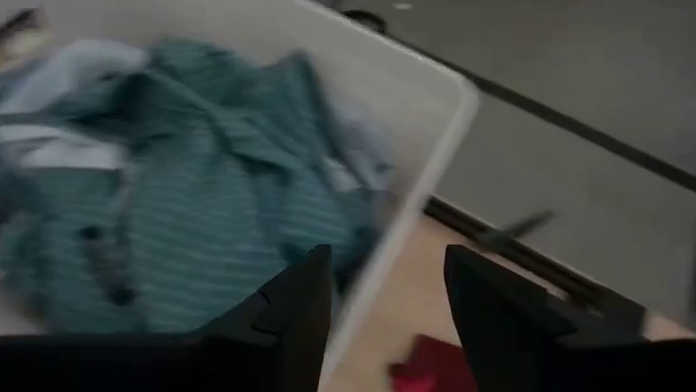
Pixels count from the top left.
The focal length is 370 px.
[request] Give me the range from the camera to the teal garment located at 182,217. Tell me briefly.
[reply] Somewhere near 0.250 m.
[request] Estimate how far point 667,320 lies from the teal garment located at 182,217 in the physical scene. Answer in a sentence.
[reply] It's about 0.543 m.
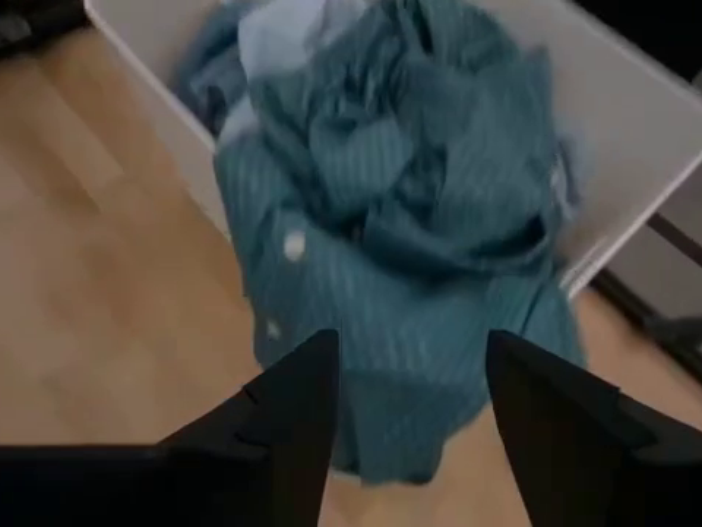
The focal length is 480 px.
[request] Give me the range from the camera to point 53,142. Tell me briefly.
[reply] Somewhere near 0.541 m.
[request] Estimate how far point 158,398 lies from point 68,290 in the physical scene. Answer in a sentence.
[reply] It's about 0.145 m.
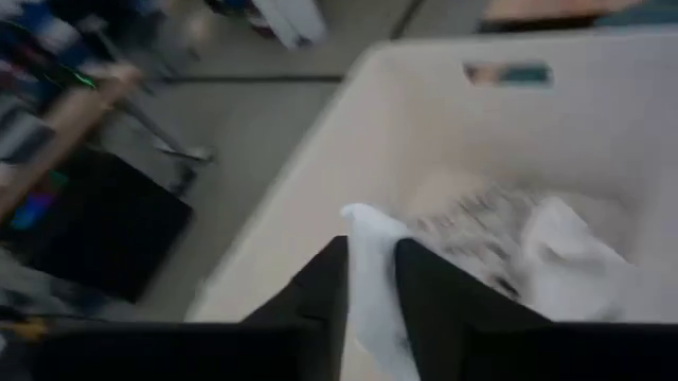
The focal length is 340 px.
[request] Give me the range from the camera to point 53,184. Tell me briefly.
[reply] Somewhere near 1.594 m.
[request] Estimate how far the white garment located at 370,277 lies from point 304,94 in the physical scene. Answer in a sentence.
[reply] It's about 2.268 m.
